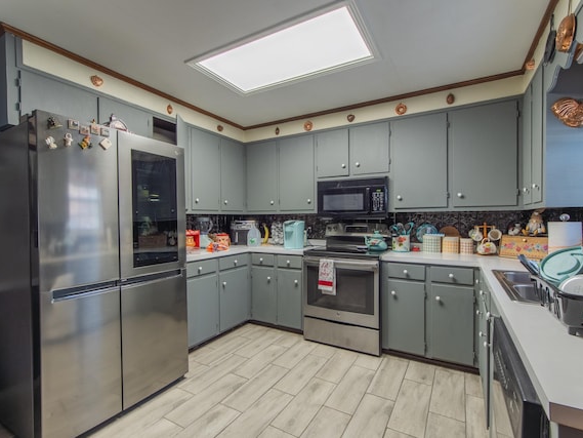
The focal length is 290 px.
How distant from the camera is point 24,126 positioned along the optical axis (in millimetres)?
1527

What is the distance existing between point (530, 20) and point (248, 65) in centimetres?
184

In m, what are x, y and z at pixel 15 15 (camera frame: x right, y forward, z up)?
(-1.58, 1.67, 1.16)

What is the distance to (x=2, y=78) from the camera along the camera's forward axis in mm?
1814

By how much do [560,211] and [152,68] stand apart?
133 inches

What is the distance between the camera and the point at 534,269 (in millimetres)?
1344

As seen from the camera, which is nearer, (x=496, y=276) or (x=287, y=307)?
(x=496, y=276)

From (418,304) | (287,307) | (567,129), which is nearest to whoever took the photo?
(567,129)

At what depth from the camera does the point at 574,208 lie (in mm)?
2100

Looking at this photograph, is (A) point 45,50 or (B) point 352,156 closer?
(A) point 45,50

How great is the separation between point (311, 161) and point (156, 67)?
177 centimetres

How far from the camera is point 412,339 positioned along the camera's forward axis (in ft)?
8.17

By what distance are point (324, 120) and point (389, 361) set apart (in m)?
2.52

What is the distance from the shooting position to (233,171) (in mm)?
3609

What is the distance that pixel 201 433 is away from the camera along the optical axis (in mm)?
1690

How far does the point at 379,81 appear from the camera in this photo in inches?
100.0

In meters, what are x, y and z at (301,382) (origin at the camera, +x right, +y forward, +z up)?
(0.08, 2.21, -1.24)

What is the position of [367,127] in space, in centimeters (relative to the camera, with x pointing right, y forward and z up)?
(79, 303, 95)

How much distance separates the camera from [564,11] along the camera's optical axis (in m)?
1.46

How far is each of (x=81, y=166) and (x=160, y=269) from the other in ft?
2.65

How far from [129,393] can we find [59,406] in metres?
0.39

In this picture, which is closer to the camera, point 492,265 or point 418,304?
point 492,265

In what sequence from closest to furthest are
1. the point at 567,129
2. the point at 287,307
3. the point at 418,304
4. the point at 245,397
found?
the point at 567,129
the point at 245,397
the point at 418,304
the point at 287,307
